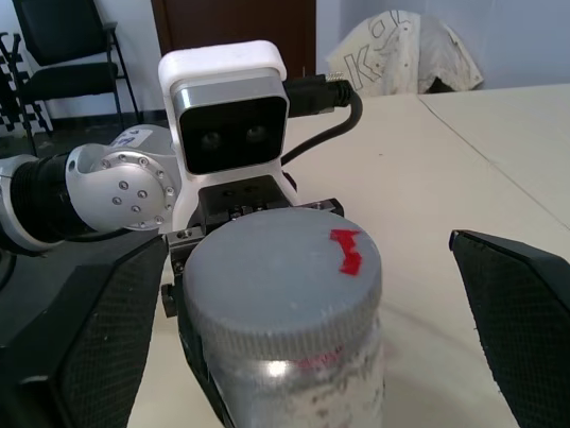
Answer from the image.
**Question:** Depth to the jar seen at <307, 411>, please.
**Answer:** Roughly 93 mm.

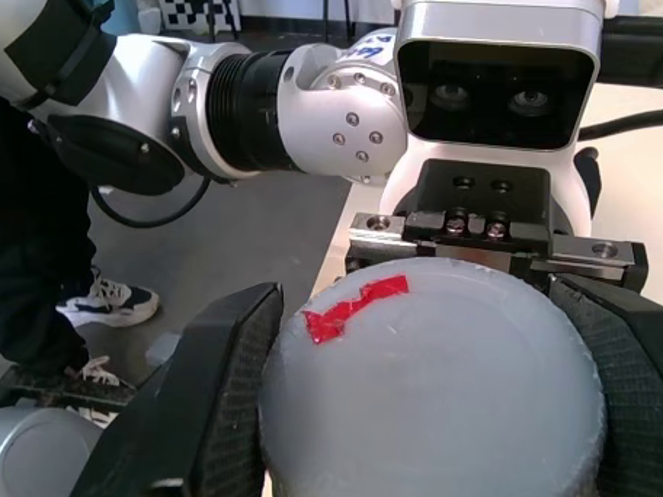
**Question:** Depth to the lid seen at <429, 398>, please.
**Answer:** Roughly 77 mm.

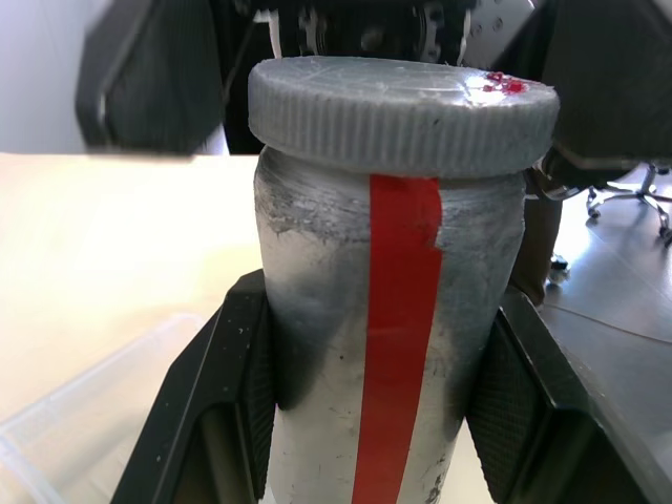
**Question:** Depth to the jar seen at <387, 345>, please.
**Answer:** Roughly 64 mm.

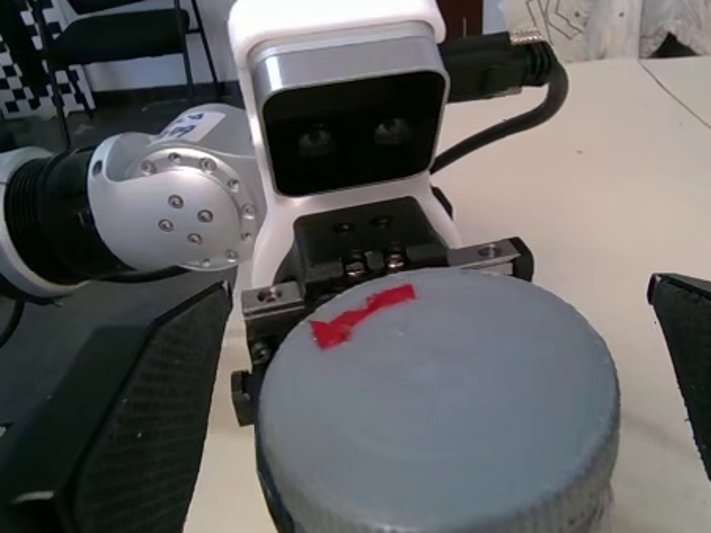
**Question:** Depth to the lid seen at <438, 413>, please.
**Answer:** Roughly 77 mm.

